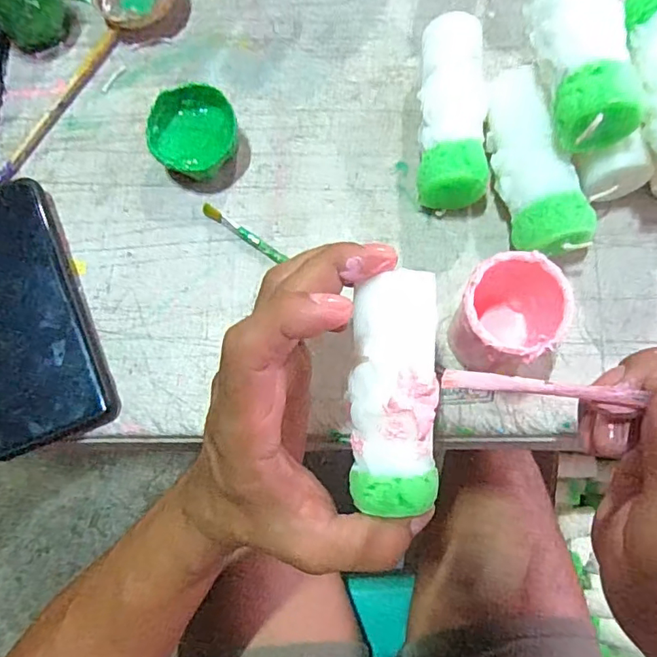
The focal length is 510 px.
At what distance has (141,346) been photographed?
1.030 feet

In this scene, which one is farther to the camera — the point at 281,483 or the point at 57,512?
the point at 57,512

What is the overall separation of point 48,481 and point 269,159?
38.50 inches

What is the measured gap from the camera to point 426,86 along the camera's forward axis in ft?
1.043

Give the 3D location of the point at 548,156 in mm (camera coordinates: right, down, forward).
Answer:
(124, -95, 297)

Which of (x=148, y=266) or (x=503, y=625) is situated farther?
(x=503, y=625)

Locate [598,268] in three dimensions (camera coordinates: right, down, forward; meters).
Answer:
(0.163, -0.035, 0.314)

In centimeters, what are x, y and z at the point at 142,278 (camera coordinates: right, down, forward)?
(-11.6, -3.0, 32.6)

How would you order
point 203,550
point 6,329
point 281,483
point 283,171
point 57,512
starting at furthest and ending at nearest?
1. point 57,512
2. point 283,171
3. point 6,329
4. point 203,550
5. point 281,483

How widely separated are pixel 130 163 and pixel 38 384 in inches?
6.03

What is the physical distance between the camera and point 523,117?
0.305 metres

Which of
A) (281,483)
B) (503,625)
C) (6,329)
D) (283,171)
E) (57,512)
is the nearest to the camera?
(281,483)

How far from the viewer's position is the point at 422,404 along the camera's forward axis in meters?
0.213

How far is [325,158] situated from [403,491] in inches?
8.80

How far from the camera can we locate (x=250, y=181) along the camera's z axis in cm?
34.1

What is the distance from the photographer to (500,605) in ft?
1.537

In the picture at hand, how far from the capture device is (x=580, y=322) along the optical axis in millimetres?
306

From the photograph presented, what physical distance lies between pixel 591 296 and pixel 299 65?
0.243 meters

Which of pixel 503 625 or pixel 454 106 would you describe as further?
pixel 503 625

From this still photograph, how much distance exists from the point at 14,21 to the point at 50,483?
3.081ft

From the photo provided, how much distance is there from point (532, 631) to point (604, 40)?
0.461 m

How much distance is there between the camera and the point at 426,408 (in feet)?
0.701

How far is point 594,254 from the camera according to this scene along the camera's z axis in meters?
0.316
